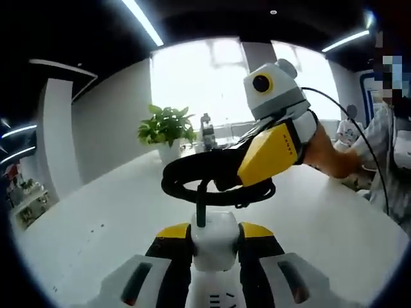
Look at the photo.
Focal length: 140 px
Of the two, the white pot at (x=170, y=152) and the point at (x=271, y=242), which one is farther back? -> white pot at (x=170, y=152)
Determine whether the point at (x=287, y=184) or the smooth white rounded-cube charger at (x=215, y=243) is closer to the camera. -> smooth white rounded-cube charger at (x=215, y=243)
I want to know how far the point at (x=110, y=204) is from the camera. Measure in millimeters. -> 326
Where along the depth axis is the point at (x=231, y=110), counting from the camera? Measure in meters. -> 2.103
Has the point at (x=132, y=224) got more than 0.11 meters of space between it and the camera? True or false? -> True
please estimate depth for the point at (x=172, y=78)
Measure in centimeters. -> 190.1
